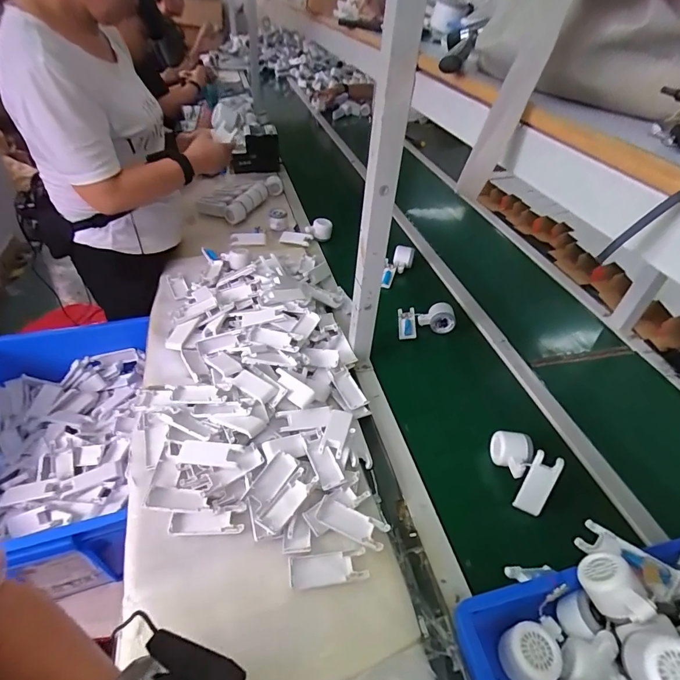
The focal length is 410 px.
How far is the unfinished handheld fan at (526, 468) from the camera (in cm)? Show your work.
Opposite edges: (489, 441), (559, 477)
True size ≈ 13.1 cm
Size in pixels = √((559 - 489)² + (477 - 441)²) = 79 px
Distance from the camera = focal length × true size / size in pixels = 410 × 13.1 / 79 = 68.0 cm
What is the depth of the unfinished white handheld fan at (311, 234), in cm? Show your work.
Opposite edges: (280, 243), (332, 223)
True size ≈ 16.6 cm
Size in pixels = √((332 - 280)² + (243 - 223)²) = 56 px
Distance from the camera = focal length × true size / size in pixels = 410 × 16.6 / 56 = 121.5 cm
